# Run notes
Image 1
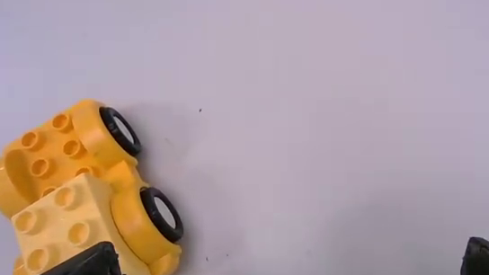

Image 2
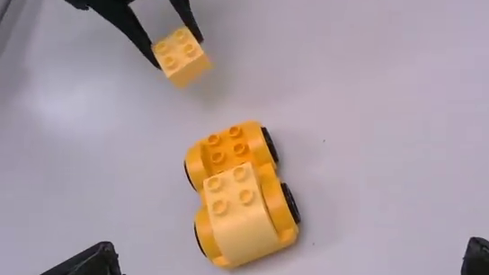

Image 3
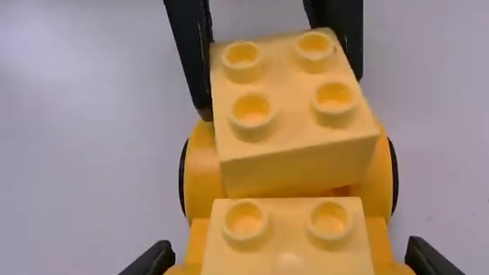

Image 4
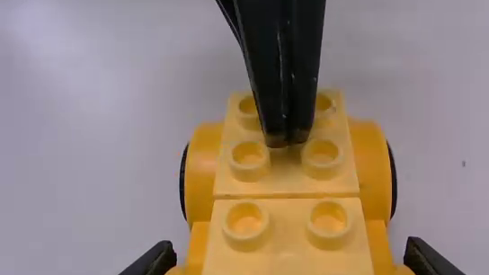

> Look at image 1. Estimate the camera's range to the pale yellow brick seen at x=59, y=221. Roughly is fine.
13 cm
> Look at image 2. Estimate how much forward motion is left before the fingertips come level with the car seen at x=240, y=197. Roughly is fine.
9 cm
